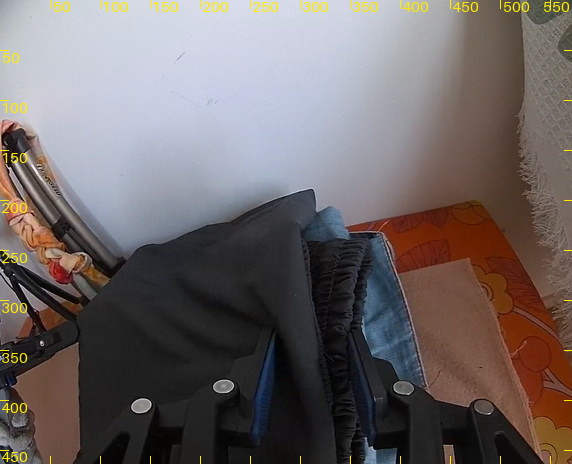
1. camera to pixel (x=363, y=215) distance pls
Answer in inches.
Around 12.1 inches.
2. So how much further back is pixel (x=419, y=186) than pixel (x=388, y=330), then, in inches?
Around 4.0 inches.
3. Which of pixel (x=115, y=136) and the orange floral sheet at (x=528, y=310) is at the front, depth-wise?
The orange floral sheet at (x=528, y=310).
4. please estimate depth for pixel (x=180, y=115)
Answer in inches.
Around 9.3 inches.
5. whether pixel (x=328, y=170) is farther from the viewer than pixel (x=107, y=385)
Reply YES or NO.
YES.
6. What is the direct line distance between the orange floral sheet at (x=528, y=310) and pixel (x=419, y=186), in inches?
Around 6.9 inches.
